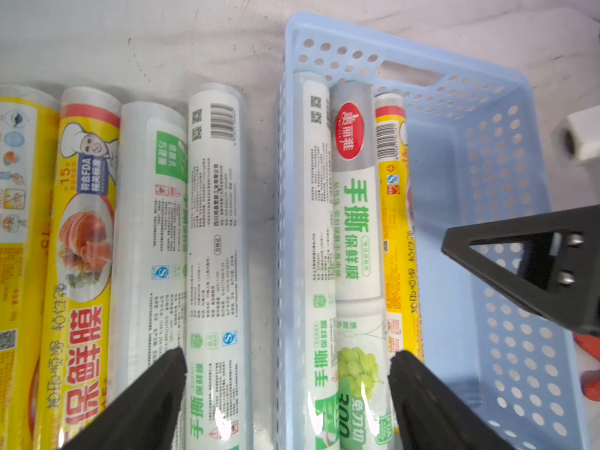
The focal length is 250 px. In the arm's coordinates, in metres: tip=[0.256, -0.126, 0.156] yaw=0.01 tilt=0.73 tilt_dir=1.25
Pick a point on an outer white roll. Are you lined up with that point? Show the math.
Outer white roll: at (218, 420)
Where the gripper would land, going straight down: (249, 315)
Offset right in the image ≈ -0.024 m
Offset up in the image ≈ -0.057 m
Image right, in the arm's axes = (cos(yaw), sin(yaw)) = (cos(0.01), sin(0.01)) = (1.000, 0.010)
Image up, in the arm's axes = (-sin(yaw), cos(yaw)) = (-0.010, 1.000)
Move = offset right * image right + offset up * image up = -0.024 * (1.000, 0.010) + (-0.057) * (-0.010, 1.000) = (-0.023, -0.057) m
Target = tip + move = (0.256, -0.126) + (-0.023, -0.057) = (0.233, -0.183) m
Length of the move = sqrt((-0.023)^2 + (-0.057)^2) = 0.061 m
Lined up (within 0.02 m)? 0.061 >= 0.02, so no
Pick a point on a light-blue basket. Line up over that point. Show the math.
Light-blue basket: at (501, 355)
Where the gripper would land, going straight down: (249, 315)
Offset right in the image ≈ 0.258 m
Offset up in the image ≈ -0.043 m
Image right, in the arm's axes = (cos(yaw), sin(yaw)) = (cos(0.01), sin(0.01)) = (1.000, 0.010)
Image up, in the arm's axes = (-sin(yaw), cos(yaw)) = (-0.010, 1.000)
Move = offset right * image right + offset up * image up = 0.258 * (1.000, 0.010) + (-0.043) * (-0.010, 1.000) = (0.258, -0.040) m
Target = tip + move = (0.256, -0.126) + (0.258, -0.040) = (0.514, -0.166) m
Length of the move = sqrt(0.258^2 + (-0.040)^2) = 0.261 m
Lined up to begin with (within 0.02 m)? 0.261 >= 0.02, so no
